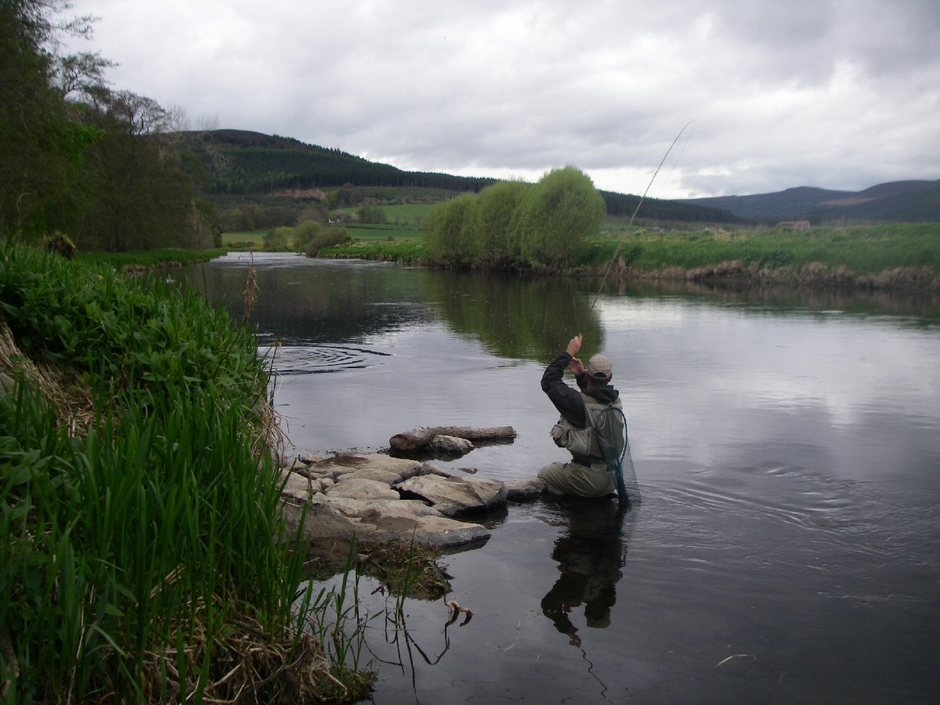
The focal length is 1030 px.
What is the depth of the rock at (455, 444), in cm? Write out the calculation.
Edges: (430, 441), (473, 449)
Actual span ≈ 35.9 cm
Span in the image = sqrt((473 - 430)^2 + (449 - 441)^2) = 44 px
Depth = focal length * actual span / span in the image = 1030 * 35.9 / 44 = 840.4 cm
